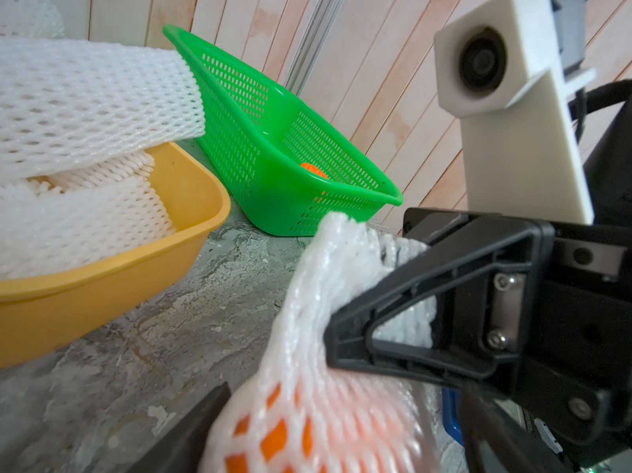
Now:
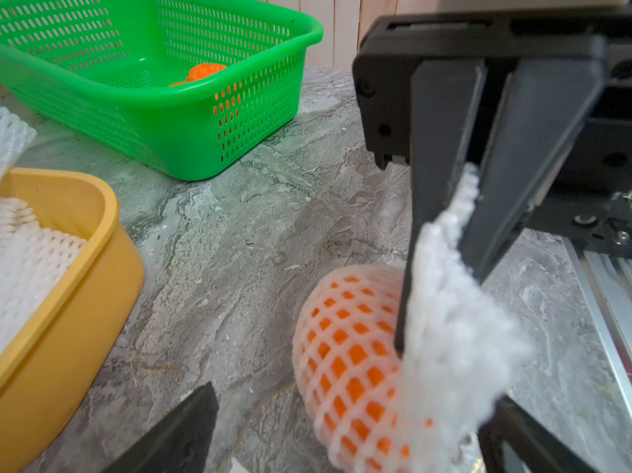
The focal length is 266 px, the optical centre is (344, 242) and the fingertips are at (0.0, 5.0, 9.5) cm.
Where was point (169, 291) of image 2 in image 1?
[195, 298]
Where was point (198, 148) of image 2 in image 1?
[282, 212]
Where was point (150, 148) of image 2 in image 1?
[251, 189]
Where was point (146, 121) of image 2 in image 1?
[269, 174]
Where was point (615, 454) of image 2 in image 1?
out of view
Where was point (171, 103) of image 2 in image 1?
[295, 176]
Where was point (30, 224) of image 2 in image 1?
[142, 178]
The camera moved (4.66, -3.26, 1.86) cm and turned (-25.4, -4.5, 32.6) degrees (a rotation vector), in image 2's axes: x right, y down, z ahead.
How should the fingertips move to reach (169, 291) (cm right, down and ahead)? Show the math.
Same point in image 1: (195, 298)
Lens distortion: small
With the camera's turn undone = (195, 298) rotated by (25.4, 4.5, -32.6) degrees = (245, 245)
Disparity in x = 245 - 169 = 76 px
Pixels from centre = 245 - 344 = -99 px
Depth = (focal length · move right - pixels from centre · move ahead) / disparity = (266 · 4.66 - (-99) · 1.86) / 76 = (1239.56 - (-184.14)) / 76 = 1423.7 / 76 = 18.7 cm
Right of the camera ≈ -12.3 cm
Down from the camera ≈ 3.2 cm
Offset = (right, down, depth) - fingertips = (-12.3, 3.2, 18.7) - (0.0, 5.0, 9.5) = (-12.3, -1.8, 9.2) cm
Between the fingers? no
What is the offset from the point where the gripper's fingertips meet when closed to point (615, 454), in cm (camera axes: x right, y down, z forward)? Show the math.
Same point in image 1: out of view, so can't triangulate
Depth by eye ≈ 15.0 cm
Right of the camera ≈ 15.4 cm
Down from the camera ≈ 11.2 cm
Offset = (right, down, depth) - fingertips = (15.4, 11.2, 15.0) - (0.0, 5.0, 9.5) = (15.4, 6.2, 5.5) cm
Between the fingers? no
